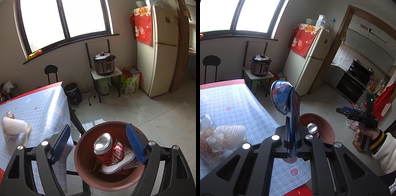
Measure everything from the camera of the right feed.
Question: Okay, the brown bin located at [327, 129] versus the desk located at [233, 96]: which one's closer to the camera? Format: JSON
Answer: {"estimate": "desk"}

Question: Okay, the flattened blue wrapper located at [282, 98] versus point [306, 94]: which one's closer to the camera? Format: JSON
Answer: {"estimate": "flattened blue wrapper located at [282, 98]"}

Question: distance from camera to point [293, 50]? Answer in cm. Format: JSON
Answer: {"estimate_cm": 147.5}

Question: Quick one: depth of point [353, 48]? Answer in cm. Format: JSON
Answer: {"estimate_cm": 254.5}

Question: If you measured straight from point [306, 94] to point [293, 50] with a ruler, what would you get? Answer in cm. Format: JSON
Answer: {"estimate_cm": 104.4}

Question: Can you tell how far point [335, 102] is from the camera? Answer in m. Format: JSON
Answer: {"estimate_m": 2.457}

